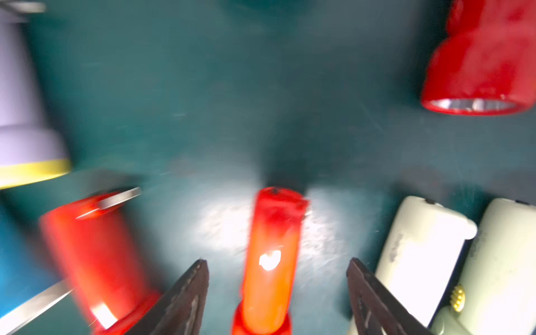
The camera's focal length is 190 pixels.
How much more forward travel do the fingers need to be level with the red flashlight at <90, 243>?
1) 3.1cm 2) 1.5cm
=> 1
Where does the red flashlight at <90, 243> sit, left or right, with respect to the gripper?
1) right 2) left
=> 2
